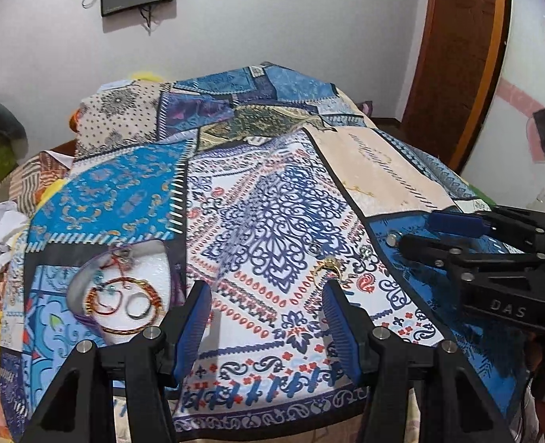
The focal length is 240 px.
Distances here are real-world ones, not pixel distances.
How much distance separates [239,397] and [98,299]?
13.4 centimetres

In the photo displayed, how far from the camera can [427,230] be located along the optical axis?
0.185 metres

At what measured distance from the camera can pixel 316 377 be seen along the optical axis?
0.328 ft

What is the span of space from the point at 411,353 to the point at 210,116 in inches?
24.67

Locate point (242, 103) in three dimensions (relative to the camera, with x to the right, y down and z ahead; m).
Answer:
(-0.081, -0.321, 0.603)

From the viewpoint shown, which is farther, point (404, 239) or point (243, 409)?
point (404, 239)

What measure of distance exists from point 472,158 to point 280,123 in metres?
1.112

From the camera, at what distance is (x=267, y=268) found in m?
0.159

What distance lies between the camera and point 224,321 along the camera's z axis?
133 millimetres

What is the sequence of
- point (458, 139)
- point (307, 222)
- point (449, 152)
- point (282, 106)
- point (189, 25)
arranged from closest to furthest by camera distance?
point (307, 222), point (282, 106), point (189, 25), point (458, 139), point (449, 152)

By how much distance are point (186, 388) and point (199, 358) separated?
0.82 inches

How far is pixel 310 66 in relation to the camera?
139.5cm

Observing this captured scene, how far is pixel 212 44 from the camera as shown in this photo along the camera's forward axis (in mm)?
1083

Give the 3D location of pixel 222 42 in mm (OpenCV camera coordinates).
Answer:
(-278, -1030, 1099)

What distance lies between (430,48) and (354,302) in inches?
86.81

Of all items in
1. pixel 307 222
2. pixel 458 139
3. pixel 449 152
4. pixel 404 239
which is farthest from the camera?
pixel 449 152

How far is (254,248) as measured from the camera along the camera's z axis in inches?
6.74

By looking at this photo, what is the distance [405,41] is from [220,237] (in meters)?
2.248

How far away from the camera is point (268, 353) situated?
0.115m

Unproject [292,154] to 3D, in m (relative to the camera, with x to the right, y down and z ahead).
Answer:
(0.022, -0.074, 0.261)

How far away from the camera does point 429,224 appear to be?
0.577 ft

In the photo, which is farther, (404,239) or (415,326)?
(404,239)
